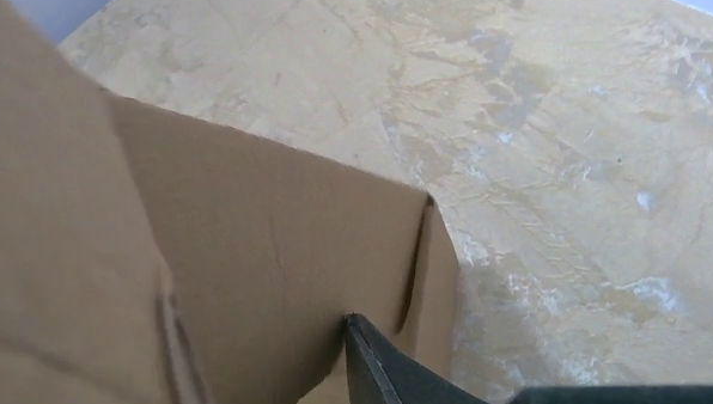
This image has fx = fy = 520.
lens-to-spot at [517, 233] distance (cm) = 27.0
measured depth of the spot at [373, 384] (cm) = 9.0
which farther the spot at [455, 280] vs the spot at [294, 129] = spot at [294, 129]
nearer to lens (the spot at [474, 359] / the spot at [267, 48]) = spot at [474, 359]
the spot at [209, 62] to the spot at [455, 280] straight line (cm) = 28.4
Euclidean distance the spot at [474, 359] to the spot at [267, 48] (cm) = 28.5
